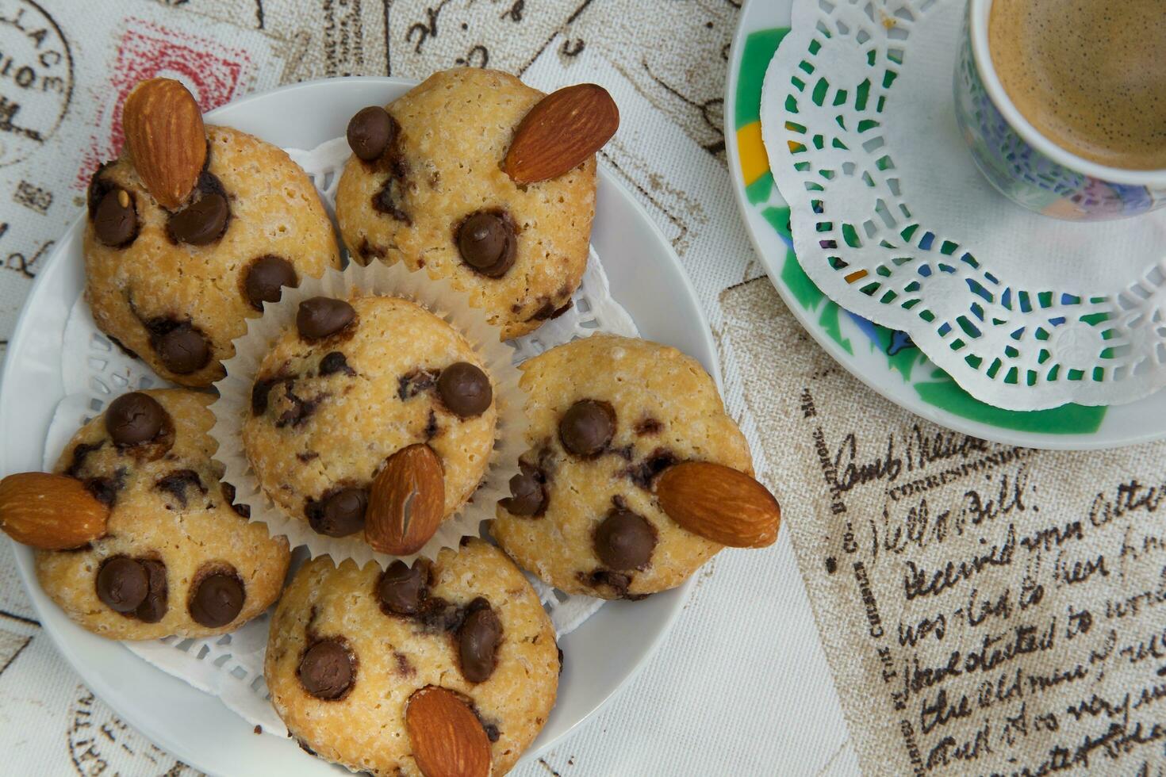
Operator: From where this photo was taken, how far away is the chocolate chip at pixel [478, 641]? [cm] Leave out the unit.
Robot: 22.8
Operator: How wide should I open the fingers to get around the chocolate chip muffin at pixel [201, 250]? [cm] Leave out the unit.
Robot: 4.4
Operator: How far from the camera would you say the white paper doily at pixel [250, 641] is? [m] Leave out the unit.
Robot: 0.249
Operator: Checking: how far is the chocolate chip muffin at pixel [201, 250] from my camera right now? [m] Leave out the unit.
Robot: 0.229
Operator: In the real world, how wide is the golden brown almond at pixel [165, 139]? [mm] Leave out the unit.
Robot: 13
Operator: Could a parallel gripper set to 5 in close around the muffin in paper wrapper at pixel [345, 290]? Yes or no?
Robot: yes
